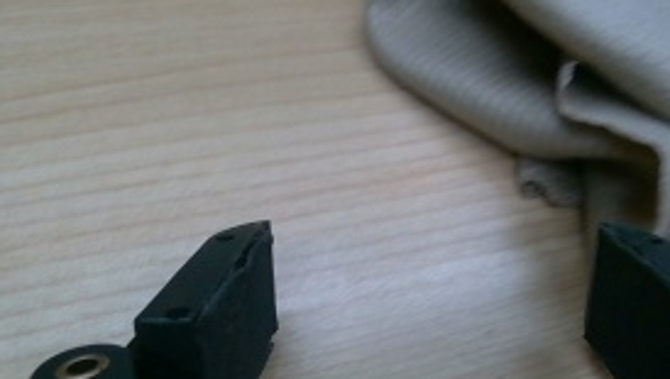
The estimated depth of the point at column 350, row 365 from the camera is 4 in.
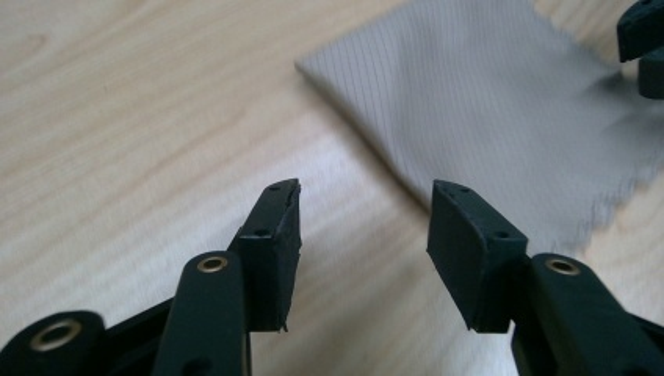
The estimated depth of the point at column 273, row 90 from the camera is 6 in.
